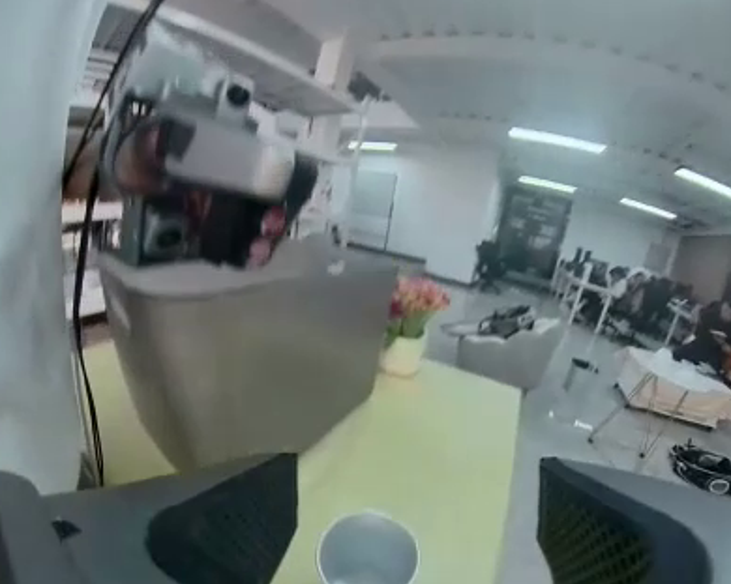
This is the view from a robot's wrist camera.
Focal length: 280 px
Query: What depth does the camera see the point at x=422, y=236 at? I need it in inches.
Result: About 240.6 in.
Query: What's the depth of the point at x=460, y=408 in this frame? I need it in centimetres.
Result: Roughly 46.4 cm.
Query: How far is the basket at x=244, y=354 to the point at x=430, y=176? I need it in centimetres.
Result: Best guess: 627.8 cm.
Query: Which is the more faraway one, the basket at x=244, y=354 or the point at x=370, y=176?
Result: Looks like the point at x=370, y=176.
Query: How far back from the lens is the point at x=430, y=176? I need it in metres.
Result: 5.786 m from the camera.
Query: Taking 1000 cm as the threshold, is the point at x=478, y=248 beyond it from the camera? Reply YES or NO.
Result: NO.
